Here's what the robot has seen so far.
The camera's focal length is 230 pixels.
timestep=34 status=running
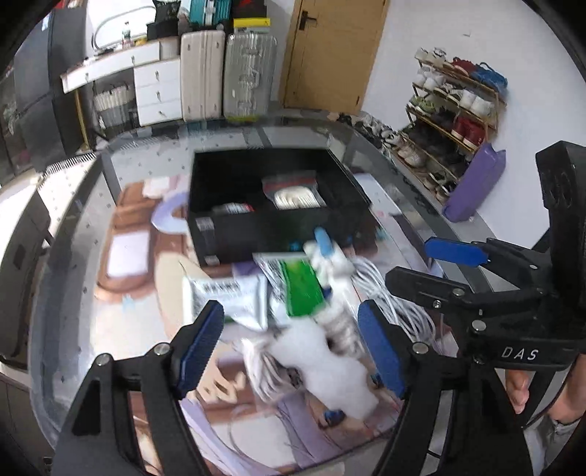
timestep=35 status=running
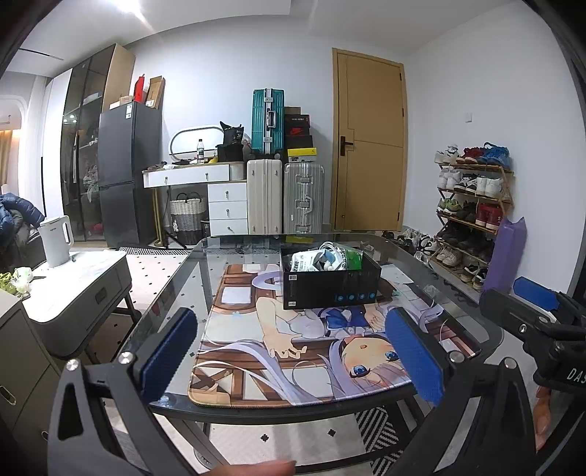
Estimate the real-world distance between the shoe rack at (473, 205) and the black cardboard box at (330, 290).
About 1616 mm

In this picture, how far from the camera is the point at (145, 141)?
About 1682 mm

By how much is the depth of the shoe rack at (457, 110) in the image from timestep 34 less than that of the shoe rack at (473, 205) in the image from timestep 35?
290 mm

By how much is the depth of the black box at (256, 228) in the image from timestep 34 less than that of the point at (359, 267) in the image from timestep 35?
202 mm

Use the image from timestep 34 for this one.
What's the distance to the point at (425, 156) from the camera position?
About 1422 mm

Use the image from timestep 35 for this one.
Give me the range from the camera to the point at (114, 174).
About 1557 mm

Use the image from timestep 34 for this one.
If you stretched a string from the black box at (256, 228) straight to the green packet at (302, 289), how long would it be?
About 71 mm

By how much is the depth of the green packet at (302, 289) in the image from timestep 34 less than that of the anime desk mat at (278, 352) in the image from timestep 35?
70 mm

